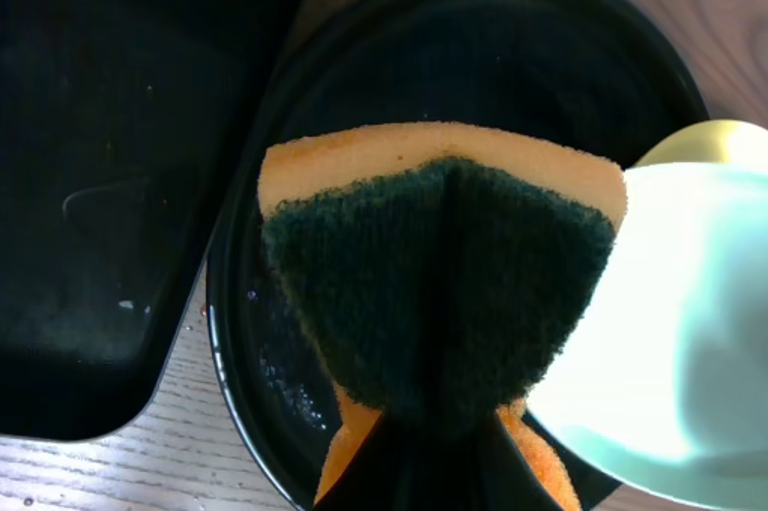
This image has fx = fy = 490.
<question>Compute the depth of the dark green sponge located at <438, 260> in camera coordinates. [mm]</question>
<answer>Roughly 70mm.</answer>
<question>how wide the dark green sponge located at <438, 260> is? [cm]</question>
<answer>Around 4.5cm across.</answer>
